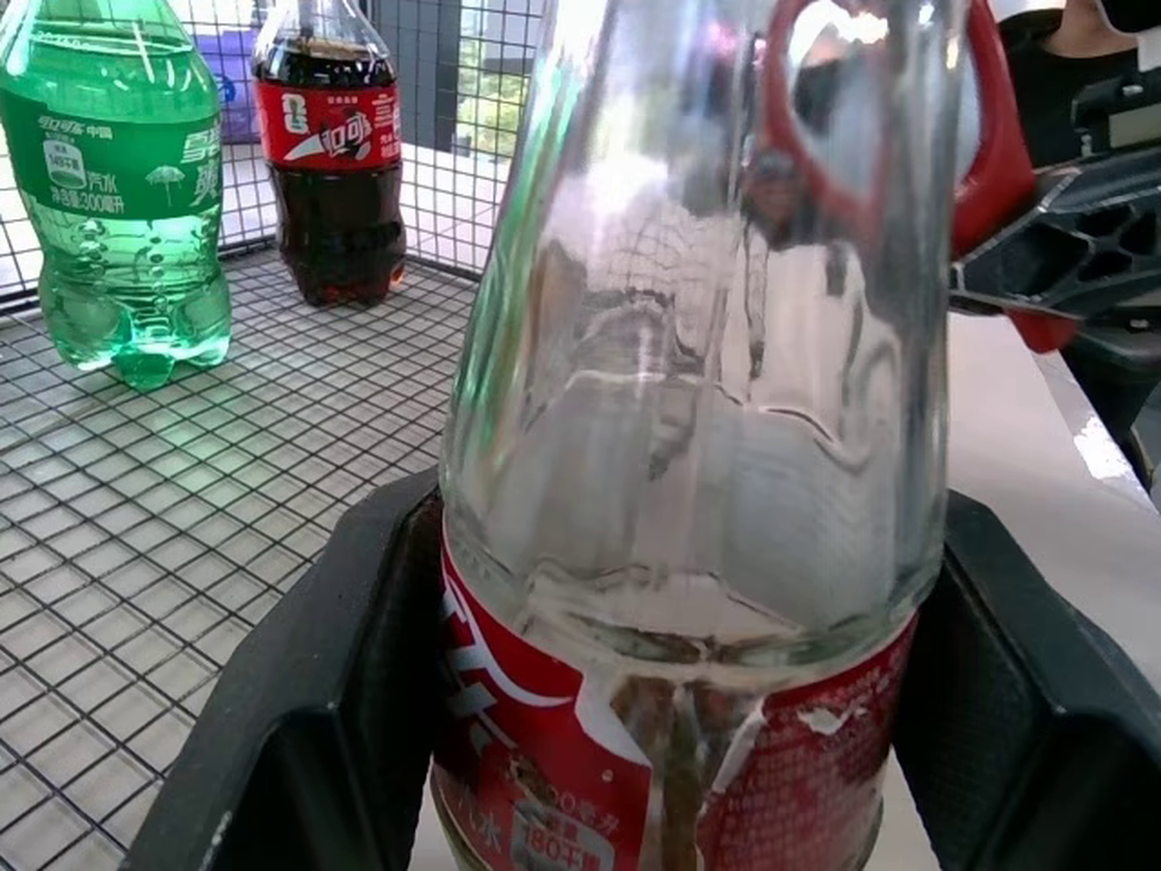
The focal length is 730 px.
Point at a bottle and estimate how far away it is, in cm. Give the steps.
Position in the image: (323, 73)
Edge pixels: (268, 157), (400, 144)
Span in the image = sqrt((400 - 268)^2 + (157 - 144)^2) = 133 px
Real span ≈ 5.5 cm
Distance = focal length * real span / span in the image = 730 * 5.5 / 133 = 30.2 cm
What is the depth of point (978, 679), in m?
0.063
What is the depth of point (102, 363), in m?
0.262
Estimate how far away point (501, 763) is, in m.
0.066
